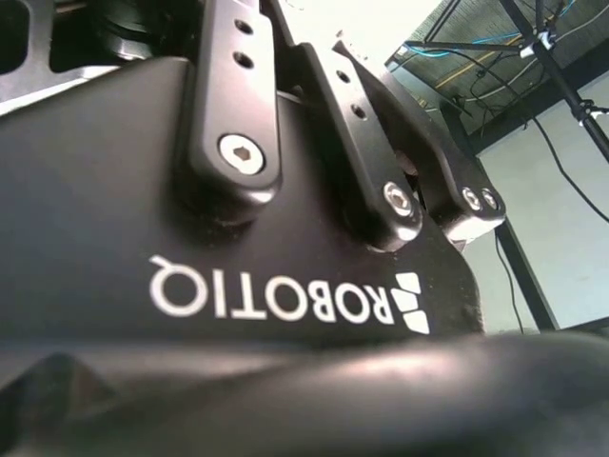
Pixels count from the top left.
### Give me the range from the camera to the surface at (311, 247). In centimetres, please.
7.7 cm

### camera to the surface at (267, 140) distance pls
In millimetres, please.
76 mm

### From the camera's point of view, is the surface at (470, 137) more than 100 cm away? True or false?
true

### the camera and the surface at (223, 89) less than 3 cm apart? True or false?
false

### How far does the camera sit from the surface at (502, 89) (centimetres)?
121.5 cm

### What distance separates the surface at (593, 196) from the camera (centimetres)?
116.5 cm

